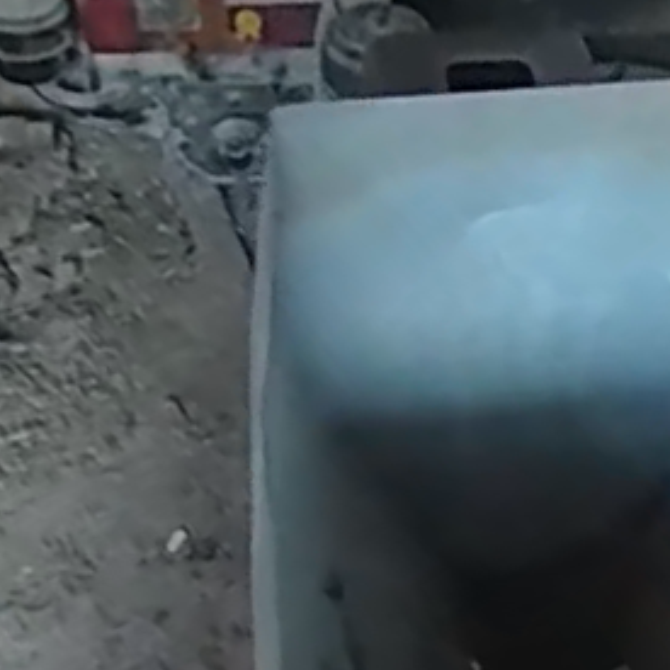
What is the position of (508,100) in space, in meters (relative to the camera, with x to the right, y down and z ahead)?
(0.071, -0.095, 0.559)

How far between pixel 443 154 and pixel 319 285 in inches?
2.92

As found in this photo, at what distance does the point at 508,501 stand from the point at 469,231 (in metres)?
0.127

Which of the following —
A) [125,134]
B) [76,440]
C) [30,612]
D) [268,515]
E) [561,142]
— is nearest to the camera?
[268,515]

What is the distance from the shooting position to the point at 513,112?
56.1 centimetres

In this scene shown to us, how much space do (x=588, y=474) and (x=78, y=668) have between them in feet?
4.185

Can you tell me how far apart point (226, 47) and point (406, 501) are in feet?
5.266

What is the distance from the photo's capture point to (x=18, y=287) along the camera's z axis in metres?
2.314

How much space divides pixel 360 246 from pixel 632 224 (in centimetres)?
11.5

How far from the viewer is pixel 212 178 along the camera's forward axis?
2.309m

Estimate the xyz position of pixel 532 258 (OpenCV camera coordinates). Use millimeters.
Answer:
(84, -32, 572)

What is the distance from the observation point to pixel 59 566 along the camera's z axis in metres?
1.845

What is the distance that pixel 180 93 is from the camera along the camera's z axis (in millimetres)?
2179

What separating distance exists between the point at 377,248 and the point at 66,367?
63.89 inches

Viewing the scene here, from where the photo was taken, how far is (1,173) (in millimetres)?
2534

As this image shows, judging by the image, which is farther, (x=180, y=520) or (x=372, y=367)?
(x=180, y=520)

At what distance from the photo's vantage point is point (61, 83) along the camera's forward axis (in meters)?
2.258

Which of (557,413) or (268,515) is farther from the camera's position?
(557,413)

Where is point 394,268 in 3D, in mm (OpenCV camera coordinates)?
(25, -28, 569)

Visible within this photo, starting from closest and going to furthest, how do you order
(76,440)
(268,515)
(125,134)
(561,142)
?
(268,515) < (561,142) < (76,440) < (125,134)

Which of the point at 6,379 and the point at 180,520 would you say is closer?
the point at 180,520

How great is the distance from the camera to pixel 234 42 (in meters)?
2.099

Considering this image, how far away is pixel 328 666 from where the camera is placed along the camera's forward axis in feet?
1.682
